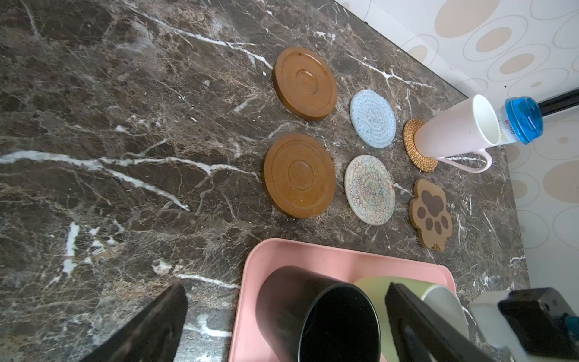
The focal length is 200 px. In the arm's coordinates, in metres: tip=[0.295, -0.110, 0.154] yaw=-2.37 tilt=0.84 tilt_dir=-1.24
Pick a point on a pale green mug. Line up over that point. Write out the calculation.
Pale green mug: at (366, 283)
Where the gripper would land: (229, 264)
Gap right in the picture: about 0.169 m
Gap up in the picture: about -0.026 m
Picture right, in the arm's axes = (cos(yaw), sin(yaw)) = (cos(-2.37), sin(-2.37)) = (-0.717, -0.697)
Picture up, in the arm's axes = (-sin(yaw), cos(yaw)) = (0.697, -0.717)
Move = gap right * picture right + gap up * picture up = 0.169 * (-0.717, -0.697) + (-0.026) * (0.697, -0.717) = (-0.139, -0.099) m
New position = tip + move = (0.295, -0.110) + (-0.139, -0.099) = (0.156, -0.209) m
Length of the move = sqrt((-0.139)^2 + (-0.099)^2) = 0.171 m
Lined up to begin with (within 0.02 m)? 0.171 >= 0.02, so no
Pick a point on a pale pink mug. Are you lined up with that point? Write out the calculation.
Pale pink mug: at (463, 130)
Where the gripper would land: (229, 264)
Gap right in the picture: about 0.331 m
Gap up in the picture: about 0.181 m
Picture right, in the arm's axes = (cos(yaw), sin(yaw)) = (cos(-2.37), sin(-2.37)) = (-0.717, -0.697)
Picture up, in the arm's axes = (-sin(yaw), cos(yaw)) = (0.697, -0.717)
Move = gap right * picture right + gap up * picture up = 0.331 * (-0.717, -0.697) + 0.181 * (0.697, -0.717) = (-0.111, -0.360) m
New position = tip + move = (0.295, -0.110) + (-0.111, -0.360) = (0.184, -0.470) m
Length of the move = sqrt((-0.111)^2 + (-0.360)^2) = 0.377 m
Lined up (within 0.02 m)? 0.377 >= 0.02, so no
